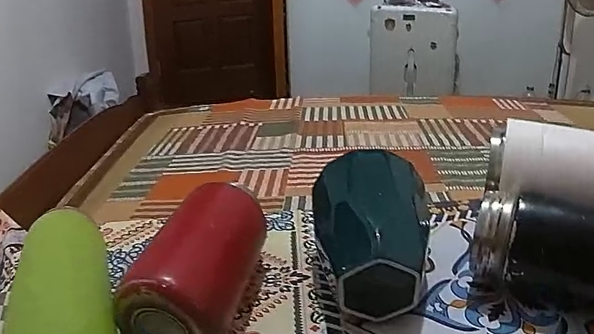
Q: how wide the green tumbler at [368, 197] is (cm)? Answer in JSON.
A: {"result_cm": 6.1}
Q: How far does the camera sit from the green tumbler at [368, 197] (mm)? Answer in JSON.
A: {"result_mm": 242}
